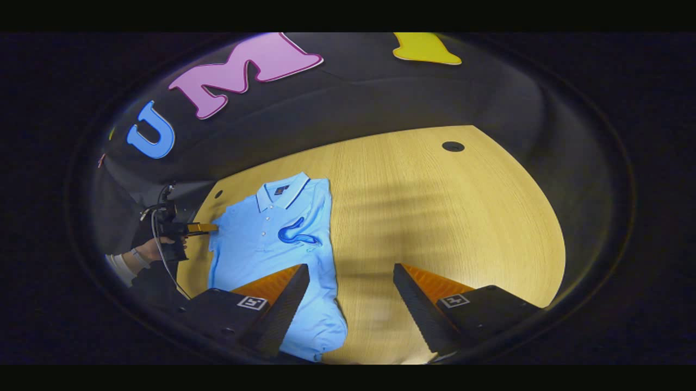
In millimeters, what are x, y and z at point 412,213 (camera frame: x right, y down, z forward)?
(119, 29, 306)

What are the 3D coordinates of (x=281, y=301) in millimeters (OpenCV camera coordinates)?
(-39, 67, 79)

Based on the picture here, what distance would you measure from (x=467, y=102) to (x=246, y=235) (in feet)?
2.617

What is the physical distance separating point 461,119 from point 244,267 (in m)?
0.805

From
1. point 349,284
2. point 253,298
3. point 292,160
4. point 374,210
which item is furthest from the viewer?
point 292,160

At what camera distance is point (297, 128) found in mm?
498

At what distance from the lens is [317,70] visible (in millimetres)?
312

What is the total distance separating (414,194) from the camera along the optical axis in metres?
0.334

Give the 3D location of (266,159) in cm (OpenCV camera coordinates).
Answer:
(-32.4, -18.1, 61.5)

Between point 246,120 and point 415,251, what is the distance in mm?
597

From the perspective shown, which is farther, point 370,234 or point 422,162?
point 422,162

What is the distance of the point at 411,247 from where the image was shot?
0.868 ft

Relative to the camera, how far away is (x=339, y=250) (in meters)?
0.300

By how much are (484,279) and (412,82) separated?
53.2 centimetres

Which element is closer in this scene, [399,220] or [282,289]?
[282,289]

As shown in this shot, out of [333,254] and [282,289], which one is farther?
[333,254]

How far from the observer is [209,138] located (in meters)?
0.437

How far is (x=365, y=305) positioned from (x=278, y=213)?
0.307 m

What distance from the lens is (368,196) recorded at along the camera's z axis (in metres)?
0.363

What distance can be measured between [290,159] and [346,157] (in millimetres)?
229

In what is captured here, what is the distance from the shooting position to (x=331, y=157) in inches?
20.14

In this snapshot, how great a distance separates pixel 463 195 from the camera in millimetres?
296

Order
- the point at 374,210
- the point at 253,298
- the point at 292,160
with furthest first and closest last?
the point at 292,160, the point at 374,210, the point at 253,298
